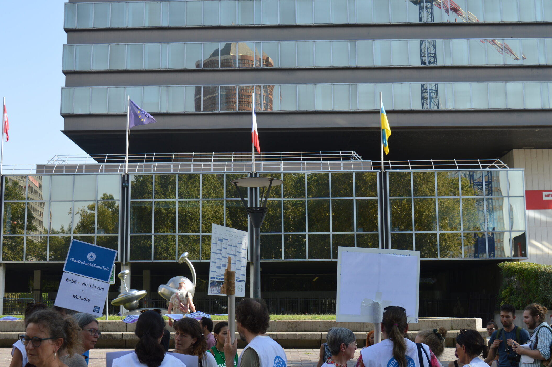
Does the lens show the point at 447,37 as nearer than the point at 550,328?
No

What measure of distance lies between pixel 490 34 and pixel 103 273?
39851mm

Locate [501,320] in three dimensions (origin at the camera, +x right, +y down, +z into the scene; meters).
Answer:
(2.69, 1.64, 7.72)

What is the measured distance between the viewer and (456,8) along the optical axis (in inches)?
1705

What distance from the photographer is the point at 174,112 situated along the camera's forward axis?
41460 millimetres

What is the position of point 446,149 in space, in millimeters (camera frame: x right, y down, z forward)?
(11987, -2386, 45659)

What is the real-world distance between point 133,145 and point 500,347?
39048 millimetres

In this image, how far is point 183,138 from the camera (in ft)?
140

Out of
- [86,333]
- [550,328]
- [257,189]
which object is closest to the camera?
[86,333]

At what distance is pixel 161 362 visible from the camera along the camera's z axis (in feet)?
14.4

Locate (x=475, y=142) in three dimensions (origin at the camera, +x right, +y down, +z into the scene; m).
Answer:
(13.49, -2.76, 43.99)

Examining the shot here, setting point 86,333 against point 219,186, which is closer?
point 86,333

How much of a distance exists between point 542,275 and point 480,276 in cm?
1064

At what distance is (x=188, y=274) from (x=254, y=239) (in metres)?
30.8

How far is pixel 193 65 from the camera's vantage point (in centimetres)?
4238

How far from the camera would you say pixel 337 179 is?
1488 inches

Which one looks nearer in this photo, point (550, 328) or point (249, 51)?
point (550, 328)

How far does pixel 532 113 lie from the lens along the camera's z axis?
41432mm

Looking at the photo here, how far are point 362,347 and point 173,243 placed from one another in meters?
19.2

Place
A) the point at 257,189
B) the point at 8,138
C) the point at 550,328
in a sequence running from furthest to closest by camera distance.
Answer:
the point at 8,138, the point at 257,189, the point at 550,328

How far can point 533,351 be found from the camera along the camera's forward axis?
7.33 metres

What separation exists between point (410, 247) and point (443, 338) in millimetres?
31431

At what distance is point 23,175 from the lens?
1464 inches
